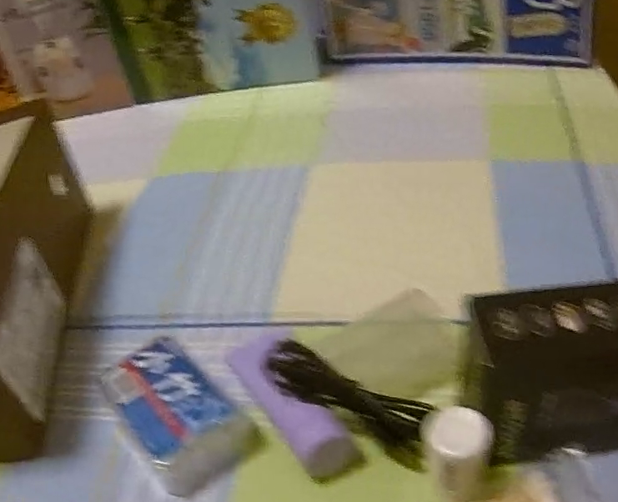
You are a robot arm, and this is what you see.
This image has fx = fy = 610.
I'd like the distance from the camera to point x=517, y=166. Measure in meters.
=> Close to 0.48 meters.
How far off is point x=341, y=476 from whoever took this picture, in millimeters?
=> Around 297 millimeters.
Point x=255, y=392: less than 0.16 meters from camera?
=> No.
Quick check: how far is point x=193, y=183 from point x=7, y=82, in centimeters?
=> ~32 centimeters
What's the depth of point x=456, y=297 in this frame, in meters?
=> 0.38 meters or so.
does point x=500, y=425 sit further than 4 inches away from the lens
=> Yes.
